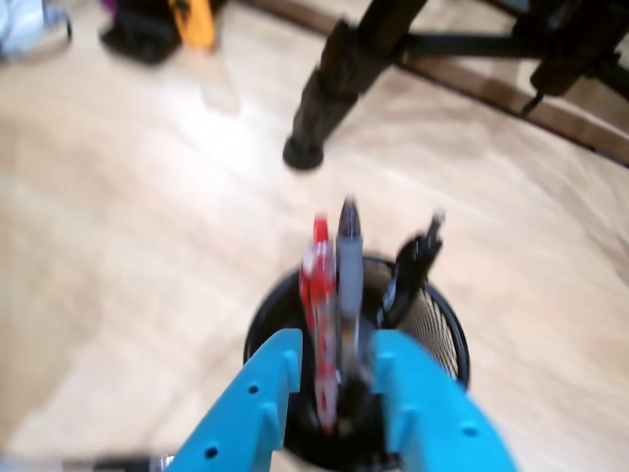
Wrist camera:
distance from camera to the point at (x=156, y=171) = 327 mm.
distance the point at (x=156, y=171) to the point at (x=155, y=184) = 14 mm.
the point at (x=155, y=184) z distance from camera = 322 mm.
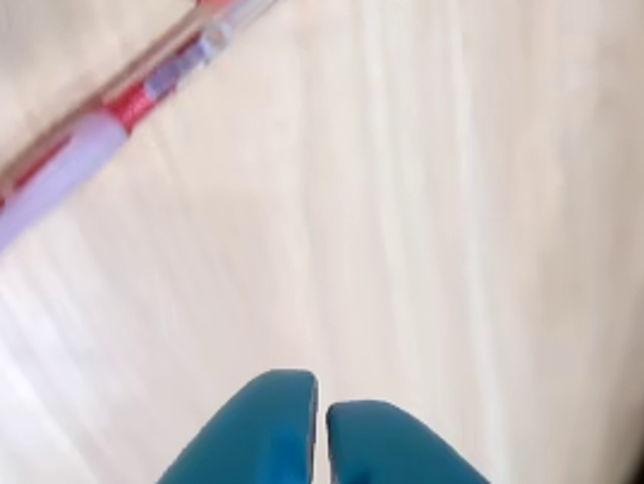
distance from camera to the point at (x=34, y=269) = 192 mm.
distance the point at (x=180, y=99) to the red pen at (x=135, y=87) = 17 mm.
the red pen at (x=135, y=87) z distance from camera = 188 mm.
